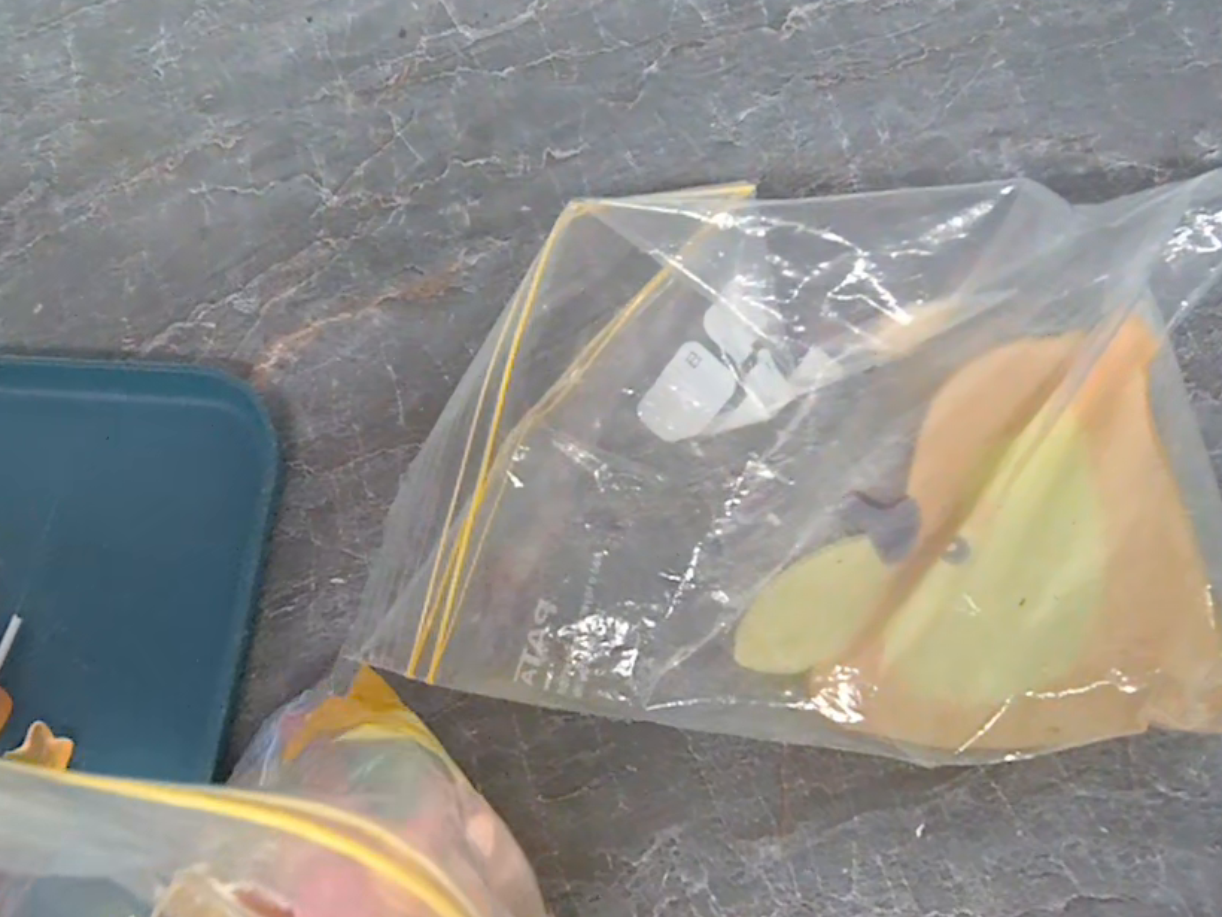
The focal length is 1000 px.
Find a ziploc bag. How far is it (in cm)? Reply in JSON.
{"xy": [806, 491], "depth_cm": 29.3}
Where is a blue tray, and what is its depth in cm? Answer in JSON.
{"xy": [112, 467], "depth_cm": 34.3}
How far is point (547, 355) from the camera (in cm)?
32.4
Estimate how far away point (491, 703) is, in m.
0.29
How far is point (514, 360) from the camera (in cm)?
32.7
